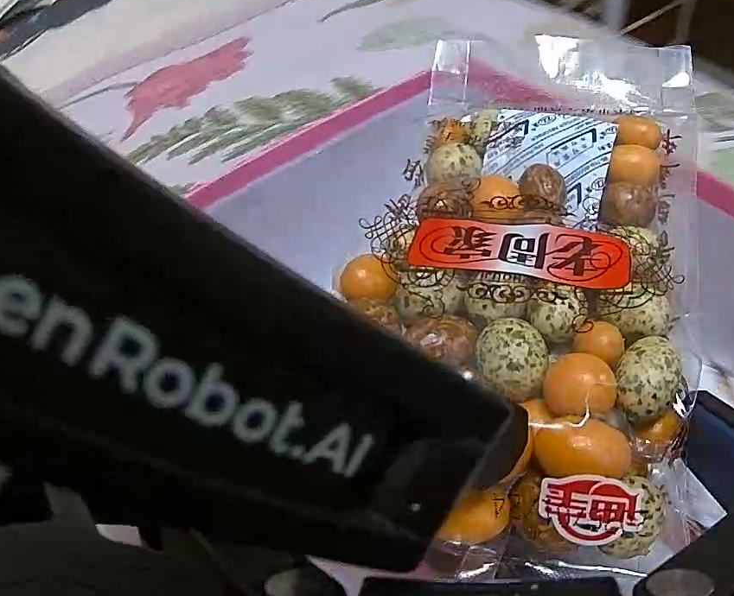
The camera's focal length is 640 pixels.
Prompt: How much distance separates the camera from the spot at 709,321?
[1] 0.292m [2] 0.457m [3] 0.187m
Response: 1

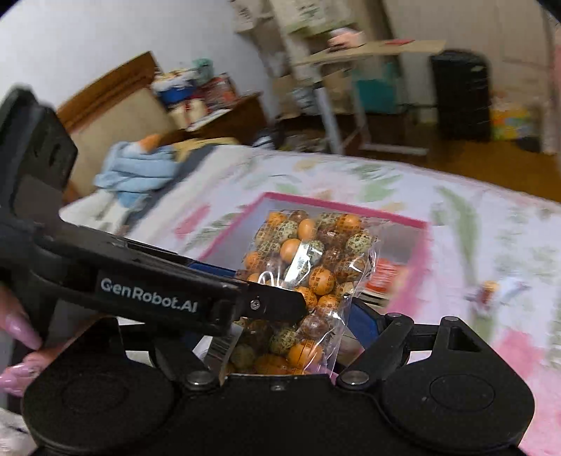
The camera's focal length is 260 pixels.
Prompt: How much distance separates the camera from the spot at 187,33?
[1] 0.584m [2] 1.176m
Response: 2

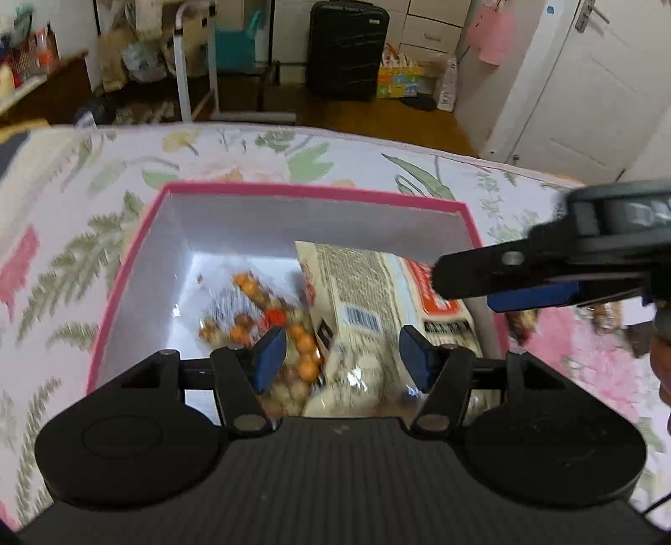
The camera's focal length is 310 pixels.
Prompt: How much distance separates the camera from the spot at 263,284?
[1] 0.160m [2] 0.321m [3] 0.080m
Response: 2

